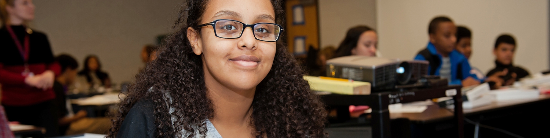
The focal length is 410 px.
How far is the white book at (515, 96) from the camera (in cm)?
242.8
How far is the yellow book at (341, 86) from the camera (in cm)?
139.4
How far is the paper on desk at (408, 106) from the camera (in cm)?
203.5
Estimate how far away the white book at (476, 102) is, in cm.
209.0
